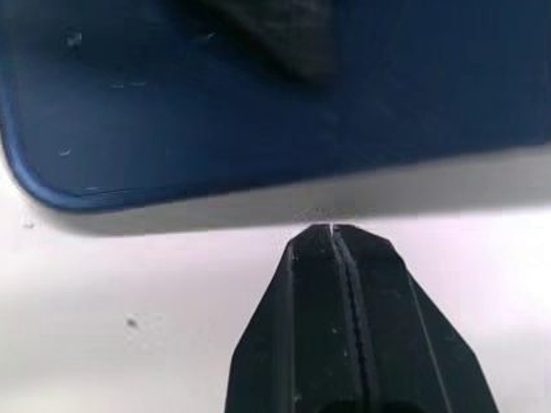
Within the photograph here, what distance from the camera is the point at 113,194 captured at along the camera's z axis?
0.095 metres

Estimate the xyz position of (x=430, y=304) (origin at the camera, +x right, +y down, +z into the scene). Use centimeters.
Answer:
(2.1, 1.3, 7.0)

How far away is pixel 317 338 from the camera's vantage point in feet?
0.209

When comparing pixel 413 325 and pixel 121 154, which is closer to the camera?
pixel 413 325

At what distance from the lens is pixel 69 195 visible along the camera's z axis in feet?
0.304

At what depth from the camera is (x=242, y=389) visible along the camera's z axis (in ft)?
0.197

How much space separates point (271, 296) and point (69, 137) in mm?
49

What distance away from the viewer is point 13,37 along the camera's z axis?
0.096 meters

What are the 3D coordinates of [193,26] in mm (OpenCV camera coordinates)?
(-15, -33, 97)

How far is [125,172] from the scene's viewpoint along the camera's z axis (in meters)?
0.095

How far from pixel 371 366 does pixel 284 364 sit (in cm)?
1.0

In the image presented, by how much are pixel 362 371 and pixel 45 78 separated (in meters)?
0.076

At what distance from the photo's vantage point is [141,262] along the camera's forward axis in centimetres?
10.4

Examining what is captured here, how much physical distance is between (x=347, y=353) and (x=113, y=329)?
0.056m

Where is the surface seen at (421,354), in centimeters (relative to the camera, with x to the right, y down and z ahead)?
(1.8, 1.8, 6.2)

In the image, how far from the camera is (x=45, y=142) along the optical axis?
9.3cm

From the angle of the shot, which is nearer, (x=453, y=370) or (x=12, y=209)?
(x=453, y=370)

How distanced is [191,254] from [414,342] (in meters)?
0.053

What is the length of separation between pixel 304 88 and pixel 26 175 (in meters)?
0.052

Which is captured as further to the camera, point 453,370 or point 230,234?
point 230,234

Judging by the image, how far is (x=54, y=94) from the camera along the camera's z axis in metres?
0.094
